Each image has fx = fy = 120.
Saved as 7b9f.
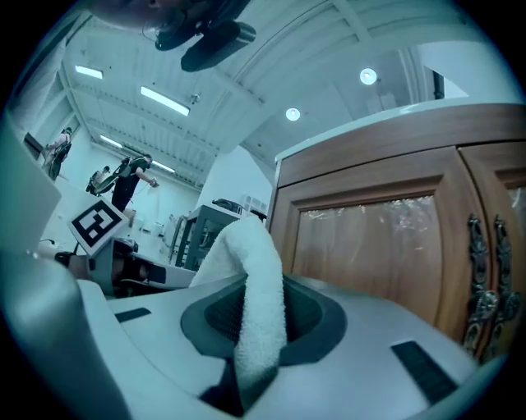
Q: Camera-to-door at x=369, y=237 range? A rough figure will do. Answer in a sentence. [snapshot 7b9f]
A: I'd say 0.1 metres.
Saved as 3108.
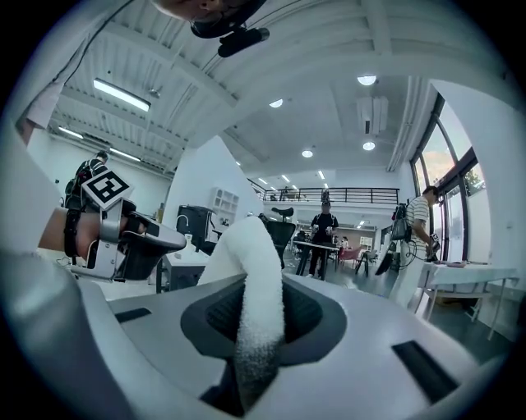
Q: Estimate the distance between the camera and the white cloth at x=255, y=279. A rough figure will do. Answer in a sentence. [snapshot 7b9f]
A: That's 0.1 metres.
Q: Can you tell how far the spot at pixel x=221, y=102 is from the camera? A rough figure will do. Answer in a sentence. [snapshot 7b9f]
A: It's about 2.0 metres away.
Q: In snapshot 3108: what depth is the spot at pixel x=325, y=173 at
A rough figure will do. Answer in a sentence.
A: It's roughly 6.9 metres from the lens.
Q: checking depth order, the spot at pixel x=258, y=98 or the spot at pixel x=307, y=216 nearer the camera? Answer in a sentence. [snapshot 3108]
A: The closer one is the spot at pixel x=258, y=98.
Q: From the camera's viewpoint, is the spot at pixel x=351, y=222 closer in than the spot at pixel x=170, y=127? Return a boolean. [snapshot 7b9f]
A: true
